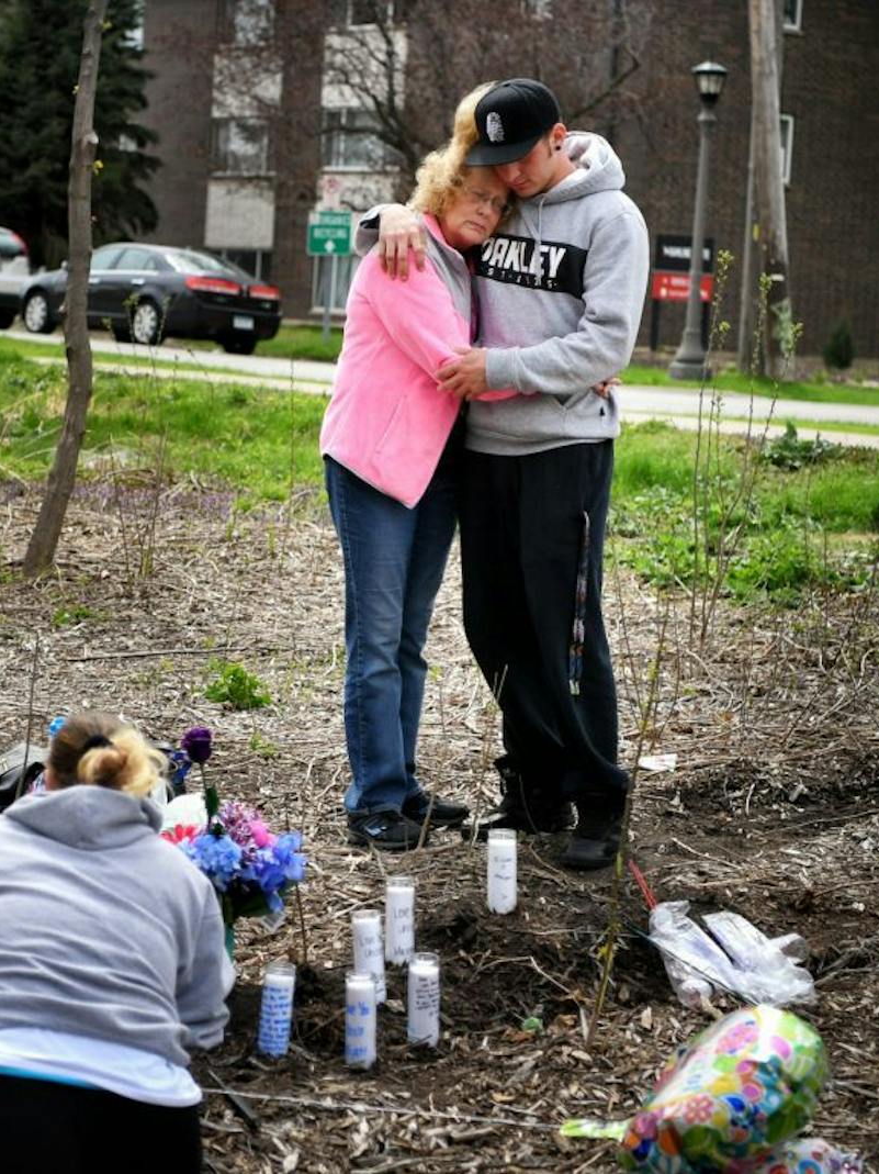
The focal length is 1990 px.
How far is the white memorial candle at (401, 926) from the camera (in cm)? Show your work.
Edges: (399, 876), (398, 966)
Physical size ≈ 19.6 cm
Apparent size = √((399 − 398)² + (966 − 876)²) = 90 px
Distance = focal length × physical size / apparent size = 1990 × 19.6 / 90 = 433.4 cm
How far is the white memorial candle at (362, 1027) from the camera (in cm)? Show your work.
Edges: (361, 973), (359, 1069)
Physical size ≈ 19.1 cm
Apparent size = √((361 − 359)² + (1069 − 973)²) = 96 px
Distance = focal length × physical size / apparent size = 1990 × 19.1 / 96 = 395.9 cm
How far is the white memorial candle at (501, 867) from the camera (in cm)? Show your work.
Edges: (501, 829), (501, 915)
Physical size ≈ 19.7 cm
Apparent size = 915 − 829 = 86 px
Distance = focal length × physical size / apparent size = 1990 × 19.7 / 86 = 455.8 cm
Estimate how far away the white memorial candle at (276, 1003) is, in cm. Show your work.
Edges: (281, 960), (271, 1058)
Physical size ≈ 19.9 cm
Apparent size = √((281 − 271)² + (1058 − 960)²) = 99 px
Distance = focal length × physical size / apparent size = 1990 × 19.9 / 99 = 400.0 cm
